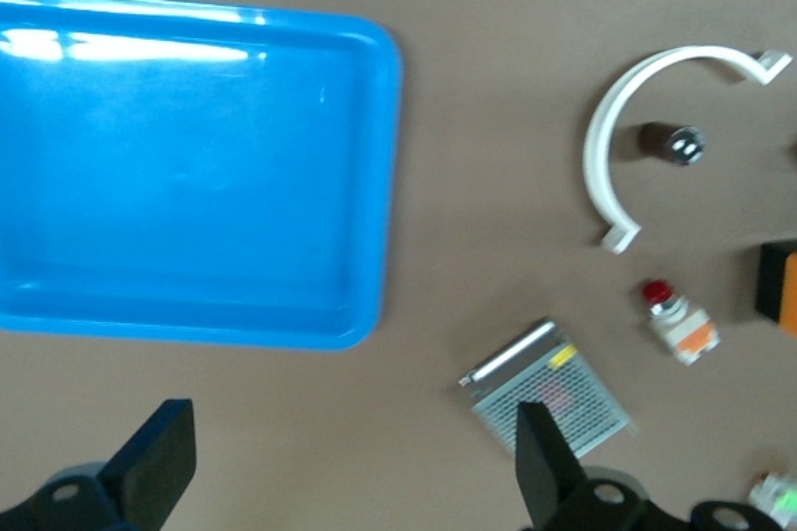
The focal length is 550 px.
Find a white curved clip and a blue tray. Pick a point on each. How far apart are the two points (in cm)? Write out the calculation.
White curved clip: pixel (762, 69), depth ~ 41.5 cm
Blue tray: pixel (169, 168), depth ~ 43.7 cm
Offset in the image plane ~ 46.7 cm
Depth offset = 43.7 - 41.5 = 2.2 cm
Total distance = sqrt(offset in the image plane**2 + depth offset**2) = sqrt(46.7**2 + 2.2**2) = 46.8 cm
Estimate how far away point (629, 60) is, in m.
0.436
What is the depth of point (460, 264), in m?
0.476
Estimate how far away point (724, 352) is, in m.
0.516
